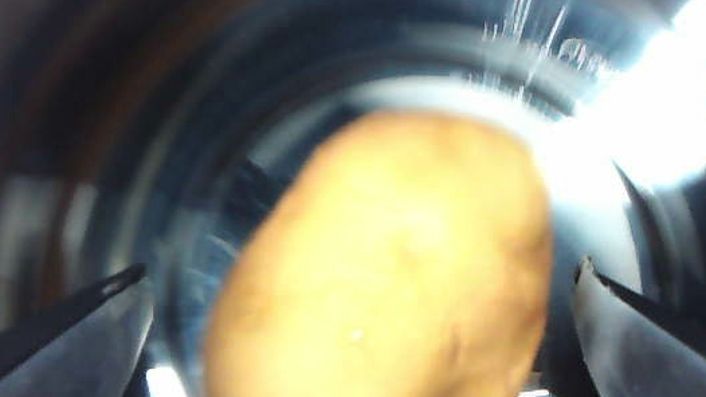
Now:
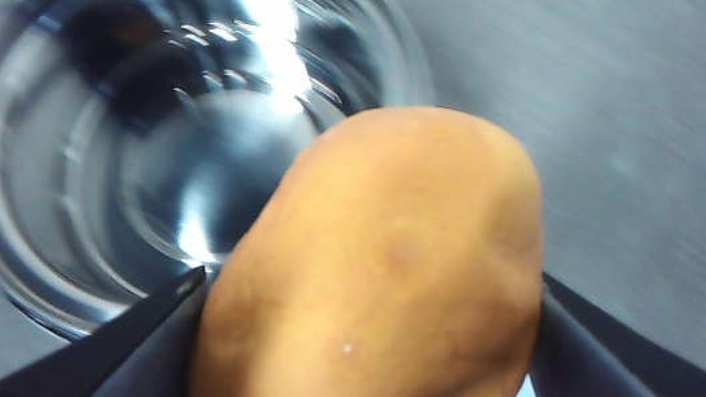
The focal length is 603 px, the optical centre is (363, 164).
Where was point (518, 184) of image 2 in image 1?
moved
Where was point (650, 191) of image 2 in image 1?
out of view
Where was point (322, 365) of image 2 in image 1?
moved
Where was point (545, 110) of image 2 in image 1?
out of view
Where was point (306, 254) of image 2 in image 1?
moved
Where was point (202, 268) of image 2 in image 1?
moved
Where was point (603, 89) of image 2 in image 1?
out of view
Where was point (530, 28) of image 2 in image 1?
out of view
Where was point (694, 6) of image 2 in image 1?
out of view
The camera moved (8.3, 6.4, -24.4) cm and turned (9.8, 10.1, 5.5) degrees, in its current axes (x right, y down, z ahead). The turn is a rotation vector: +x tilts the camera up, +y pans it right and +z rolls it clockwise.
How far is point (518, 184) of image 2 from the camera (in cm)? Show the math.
In image 1: it moved, so can't triangulate
Estimated depth ≈ 11.3 cm
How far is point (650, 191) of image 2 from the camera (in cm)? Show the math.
In image 1: out of view, so can't triangulate
Estimated depth ≈ 43.7 cm
